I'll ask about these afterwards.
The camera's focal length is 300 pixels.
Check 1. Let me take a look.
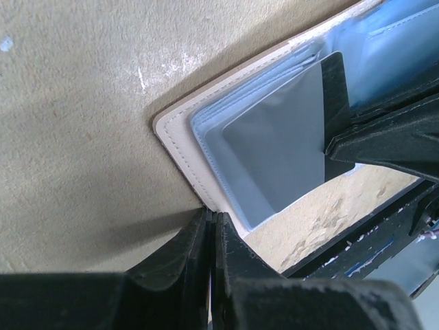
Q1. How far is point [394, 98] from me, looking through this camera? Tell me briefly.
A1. The camera is separated from point [394, 98] by 142 mm.

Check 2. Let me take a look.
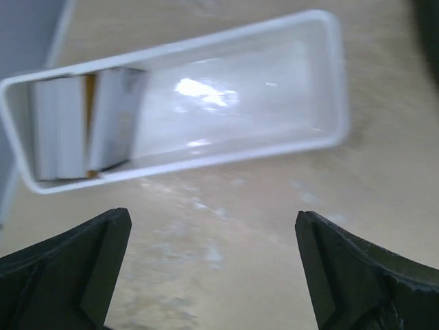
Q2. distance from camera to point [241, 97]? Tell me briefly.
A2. The camera depth at point [241, 97] is 286 mm.

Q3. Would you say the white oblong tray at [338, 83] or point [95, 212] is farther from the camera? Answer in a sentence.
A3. Between the white oblong tray at [338, 83] and point [95, 212], the one lying at greater depth is point [95, 212].

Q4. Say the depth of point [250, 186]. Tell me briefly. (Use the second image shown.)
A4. In camera coordinates, point [250, 186] has a depth of 306 mm.

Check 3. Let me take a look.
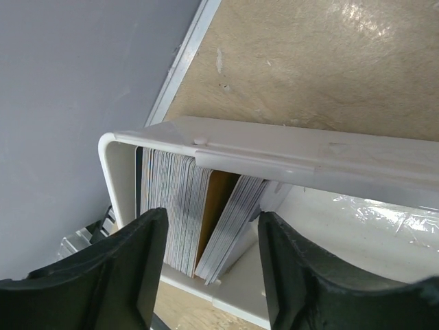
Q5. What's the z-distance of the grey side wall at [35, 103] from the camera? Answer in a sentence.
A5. The camera's distance to the grey side wall at [35, 103] comes out to 184 mm.

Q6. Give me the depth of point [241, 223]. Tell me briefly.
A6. Point [241, 223] sits 143 mm from the camera.

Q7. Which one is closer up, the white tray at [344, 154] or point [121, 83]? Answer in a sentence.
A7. Between the white tray at [344, 154] and point [121, 83], the one closer to the camera is the white tray at [344, 154].

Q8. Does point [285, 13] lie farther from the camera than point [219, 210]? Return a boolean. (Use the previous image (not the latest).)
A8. False

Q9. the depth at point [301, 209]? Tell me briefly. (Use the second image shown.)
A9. Point [301, 209] sits 307 mm from the camera.

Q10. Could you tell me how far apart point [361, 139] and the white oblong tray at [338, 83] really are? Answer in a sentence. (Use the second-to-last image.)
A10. The distance from point [361, 139] to the white oblong tray at [338, 83] is 60 mm.

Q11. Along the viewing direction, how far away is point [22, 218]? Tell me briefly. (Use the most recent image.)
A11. The depth of point [22, 218] is 266 mm.

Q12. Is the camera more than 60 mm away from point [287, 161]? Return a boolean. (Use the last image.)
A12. True

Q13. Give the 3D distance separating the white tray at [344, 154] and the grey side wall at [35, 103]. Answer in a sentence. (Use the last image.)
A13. The actual distance between the white tray at [344, 154] and the grey side wall at [35, 103] is close to 181 mm.

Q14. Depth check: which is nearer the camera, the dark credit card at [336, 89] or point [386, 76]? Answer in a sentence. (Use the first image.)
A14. Depth-wise, of the dark credit card at [336, 89] and point [386, 76], the nearer is the dark credit card at [336, 89].

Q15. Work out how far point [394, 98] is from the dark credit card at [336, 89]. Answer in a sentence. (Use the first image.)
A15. Between point [394, 98] and the dark credit card at [336, 89], the distance is 31 mm.

